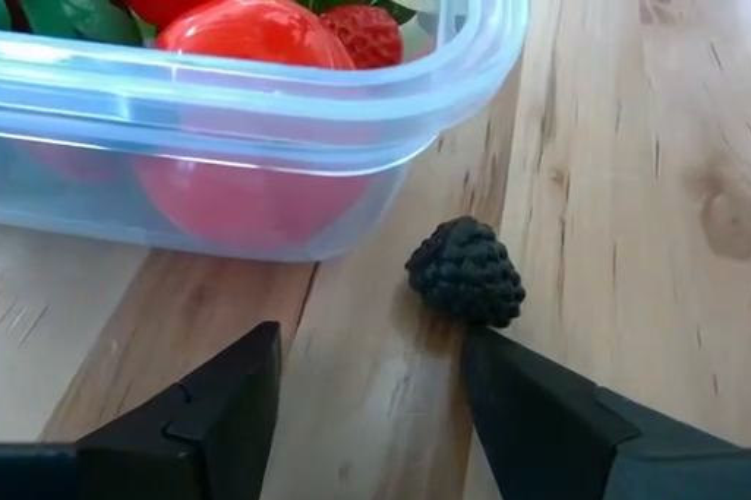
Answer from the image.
Sweeping across the picture rightward, which of the dark blackberry or the tupperware gets touched last?
A. the tupperware
B. the dark blackberry
Answer: B.
Moving the dark blackberry only sideways to close the gap with the tupperware, does it go left or right?
A. left
B. right
Answer: A.
